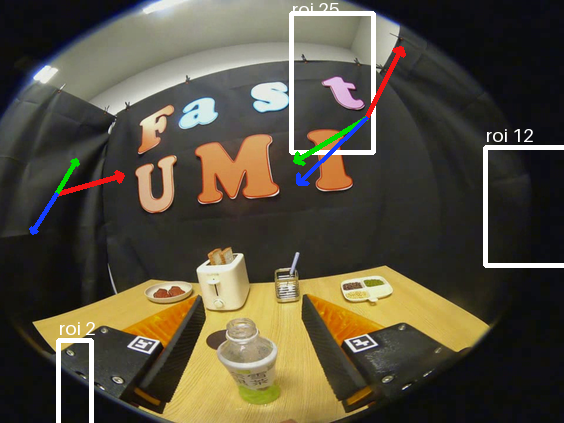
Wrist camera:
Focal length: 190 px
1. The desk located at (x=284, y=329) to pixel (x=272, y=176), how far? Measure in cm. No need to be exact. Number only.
59
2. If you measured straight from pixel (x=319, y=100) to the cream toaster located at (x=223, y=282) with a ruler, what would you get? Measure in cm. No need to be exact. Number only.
92
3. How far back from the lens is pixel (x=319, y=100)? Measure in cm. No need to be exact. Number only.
75
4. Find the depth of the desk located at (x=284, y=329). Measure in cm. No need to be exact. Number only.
34
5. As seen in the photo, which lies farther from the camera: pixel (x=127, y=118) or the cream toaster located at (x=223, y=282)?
pixel (x=127, y=118)
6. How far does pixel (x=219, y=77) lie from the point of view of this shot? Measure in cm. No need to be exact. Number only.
84
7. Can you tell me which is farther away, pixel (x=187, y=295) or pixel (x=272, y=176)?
pixel (x=272, y=176)
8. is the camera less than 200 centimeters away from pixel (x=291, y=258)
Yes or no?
Yes
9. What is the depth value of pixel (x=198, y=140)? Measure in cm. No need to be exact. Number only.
78
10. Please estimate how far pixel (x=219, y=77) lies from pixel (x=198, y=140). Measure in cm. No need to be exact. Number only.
55
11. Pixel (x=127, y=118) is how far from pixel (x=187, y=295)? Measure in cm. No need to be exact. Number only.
145
